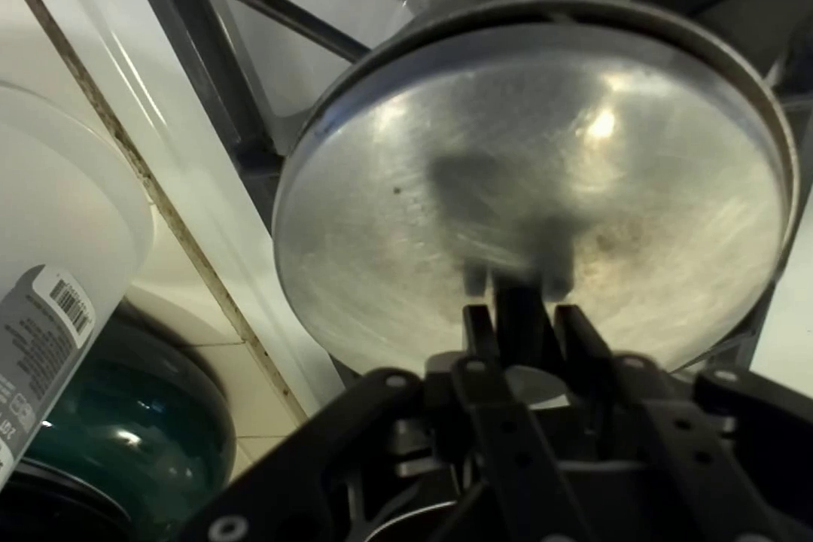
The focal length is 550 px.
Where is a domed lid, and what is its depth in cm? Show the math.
Position in the image: (406, 248)
Edge pixels: (279, 188), (799, 182)
Size in the image = √((799 - 279)² + (188 - 182)²) = 520 px
True size ≈ 13.8 cm
Depth = focal length × true size / size in the image = 550 × 13.8 / 520 = 14.6 cm
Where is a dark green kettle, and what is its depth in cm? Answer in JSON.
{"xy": [143, 429], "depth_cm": 31.7}
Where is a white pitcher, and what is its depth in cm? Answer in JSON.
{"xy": [29, 181], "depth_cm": 22.4}
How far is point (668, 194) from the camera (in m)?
0.140
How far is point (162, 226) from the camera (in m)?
0.296
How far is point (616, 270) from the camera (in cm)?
15.8
